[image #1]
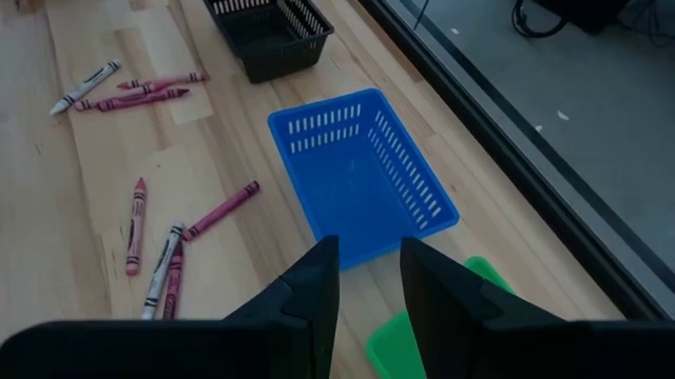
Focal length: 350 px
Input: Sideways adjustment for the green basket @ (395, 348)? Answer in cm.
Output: Right: 2.7 centimetres.
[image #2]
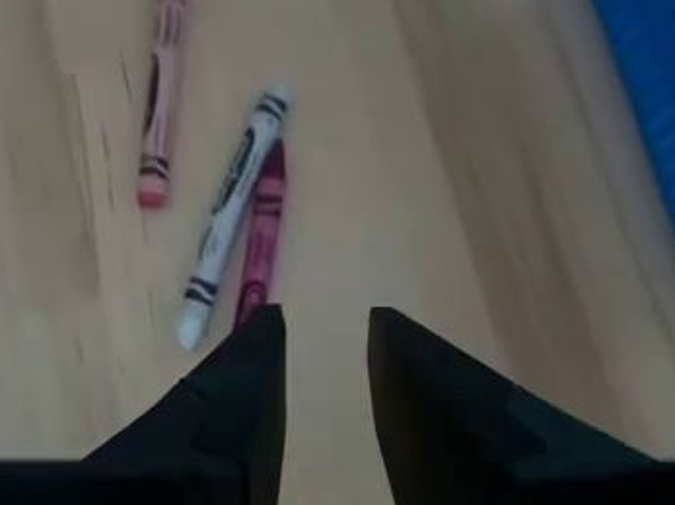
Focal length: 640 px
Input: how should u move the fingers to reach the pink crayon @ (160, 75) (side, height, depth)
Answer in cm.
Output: Left: 4.5 centimetres, up: 3.0 centimetres, forward: 10.5 centimetres.
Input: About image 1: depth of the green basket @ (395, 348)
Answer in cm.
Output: 23.5 centimetres.
